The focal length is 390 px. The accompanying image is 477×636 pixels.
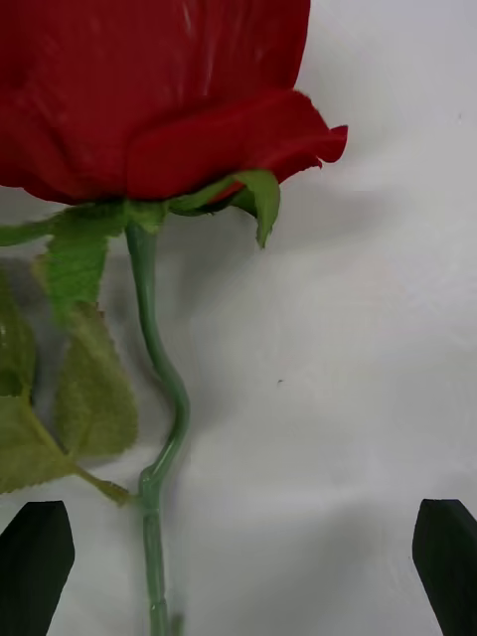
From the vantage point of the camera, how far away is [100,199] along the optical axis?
0.271 feet

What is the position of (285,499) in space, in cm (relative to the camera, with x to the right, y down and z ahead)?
(1.7, 5.7, 12.3)

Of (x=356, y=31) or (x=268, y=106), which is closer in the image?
(x=268, y=106)

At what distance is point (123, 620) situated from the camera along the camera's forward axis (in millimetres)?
130

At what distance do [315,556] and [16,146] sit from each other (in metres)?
0.137

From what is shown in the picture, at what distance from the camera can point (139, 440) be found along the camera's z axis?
0.124 metres

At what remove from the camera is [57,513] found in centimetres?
9.3

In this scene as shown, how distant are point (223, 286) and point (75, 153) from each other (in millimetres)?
59

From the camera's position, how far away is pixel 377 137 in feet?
0.367

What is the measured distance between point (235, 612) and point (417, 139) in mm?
159

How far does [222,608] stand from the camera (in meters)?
0.128

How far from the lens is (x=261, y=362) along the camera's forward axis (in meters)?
0.120

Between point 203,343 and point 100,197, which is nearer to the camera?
point 100,197

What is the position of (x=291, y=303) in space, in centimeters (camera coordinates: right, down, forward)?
(1.7, -0.5, 11.8)

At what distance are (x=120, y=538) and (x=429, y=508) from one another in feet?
0.311

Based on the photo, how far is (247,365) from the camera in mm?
120

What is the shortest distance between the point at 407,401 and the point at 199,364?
65 millimetres

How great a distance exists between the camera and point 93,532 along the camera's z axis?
0.128m

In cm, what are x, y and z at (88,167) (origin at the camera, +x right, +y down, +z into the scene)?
(-2.6, -2.8, 7.0)

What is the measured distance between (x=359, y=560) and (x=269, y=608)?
0.034 m

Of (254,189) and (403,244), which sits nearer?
(254,189)
